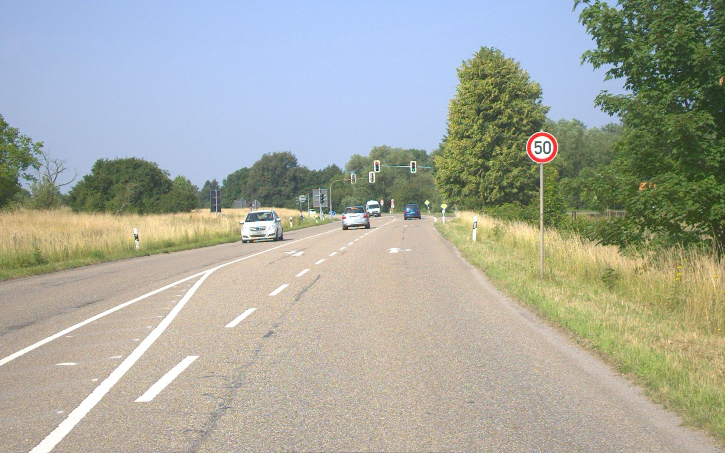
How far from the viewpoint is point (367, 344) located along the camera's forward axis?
1423 centimetres

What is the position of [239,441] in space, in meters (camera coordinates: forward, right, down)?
(8.53, -0.79, 1.44)

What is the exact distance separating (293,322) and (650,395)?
7.17m

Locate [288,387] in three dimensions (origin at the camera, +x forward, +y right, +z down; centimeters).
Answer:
(1090, -61, 139)

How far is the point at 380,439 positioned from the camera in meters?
8.56

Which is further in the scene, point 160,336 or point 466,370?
point 160,336

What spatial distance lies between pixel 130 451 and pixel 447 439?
208 cm

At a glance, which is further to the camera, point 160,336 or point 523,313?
point 523,313

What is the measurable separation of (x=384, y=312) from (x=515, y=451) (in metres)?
10.6

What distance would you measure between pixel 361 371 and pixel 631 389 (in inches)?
98.1

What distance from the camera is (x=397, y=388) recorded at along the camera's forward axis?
35.5 feet

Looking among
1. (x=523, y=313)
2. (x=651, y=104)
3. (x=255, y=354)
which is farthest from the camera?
(x=651, y=104)

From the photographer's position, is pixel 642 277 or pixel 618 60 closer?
pixel 642 277

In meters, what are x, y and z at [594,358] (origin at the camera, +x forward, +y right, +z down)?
(13.04, 2.36, 1.37)

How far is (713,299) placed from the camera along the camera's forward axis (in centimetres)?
1720

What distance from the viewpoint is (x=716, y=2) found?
23.1 metres

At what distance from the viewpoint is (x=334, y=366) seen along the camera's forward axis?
12266mm

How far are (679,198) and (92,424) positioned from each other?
14456 mm

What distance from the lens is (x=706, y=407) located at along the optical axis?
935 centimetres

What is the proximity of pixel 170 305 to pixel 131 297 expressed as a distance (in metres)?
2.28

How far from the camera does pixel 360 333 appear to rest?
15.5 m

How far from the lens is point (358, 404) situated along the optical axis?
9.97 m

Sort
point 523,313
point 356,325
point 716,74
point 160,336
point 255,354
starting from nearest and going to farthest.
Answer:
point 255,354
point 160,336
point 356,325
point 523,313
point 716,74
